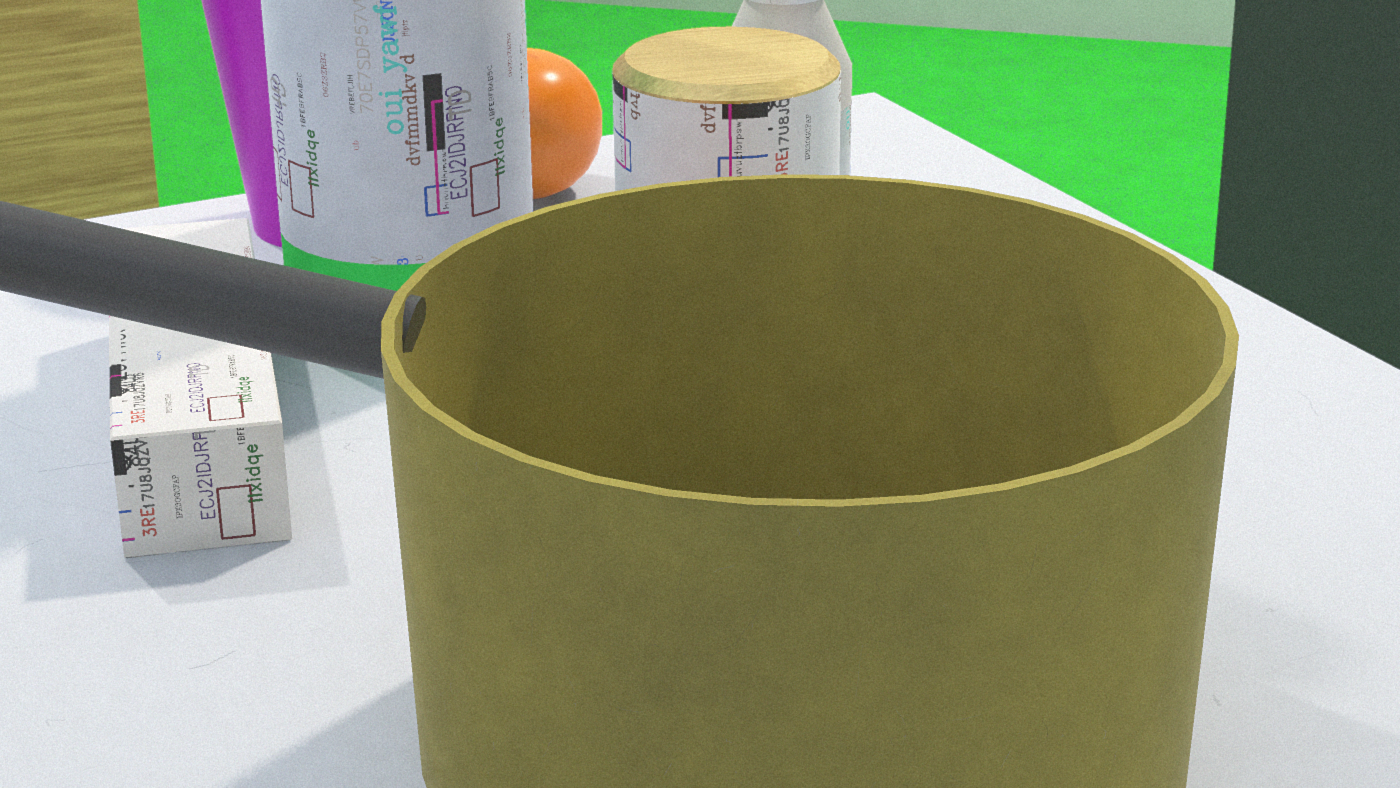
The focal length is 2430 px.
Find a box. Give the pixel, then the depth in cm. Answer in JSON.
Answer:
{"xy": [195, 428], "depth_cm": 69.8}

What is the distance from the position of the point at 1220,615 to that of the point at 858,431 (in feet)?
0.369

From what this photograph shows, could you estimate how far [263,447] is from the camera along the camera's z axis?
27.71 inches

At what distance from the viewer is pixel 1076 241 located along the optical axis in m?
0.634

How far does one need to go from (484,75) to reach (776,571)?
35.1 cm

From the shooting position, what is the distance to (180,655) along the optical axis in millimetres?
658

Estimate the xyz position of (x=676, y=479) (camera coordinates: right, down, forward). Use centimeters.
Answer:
(-0.7, 2.4, 69.1)

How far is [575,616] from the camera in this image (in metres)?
0.511

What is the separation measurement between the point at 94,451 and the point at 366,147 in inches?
5.17

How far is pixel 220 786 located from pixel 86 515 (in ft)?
0.531

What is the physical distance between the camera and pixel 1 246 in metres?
0.587

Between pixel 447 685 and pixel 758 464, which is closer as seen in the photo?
pixel 447 685

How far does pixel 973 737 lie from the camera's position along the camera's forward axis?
0.513 m

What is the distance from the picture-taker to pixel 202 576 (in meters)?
0.699

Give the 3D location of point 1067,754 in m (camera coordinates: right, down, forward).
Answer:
(0.080, 0.078, 0.528)

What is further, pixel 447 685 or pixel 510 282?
pixel 510 282

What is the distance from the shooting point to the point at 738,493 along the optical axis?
0.697 m
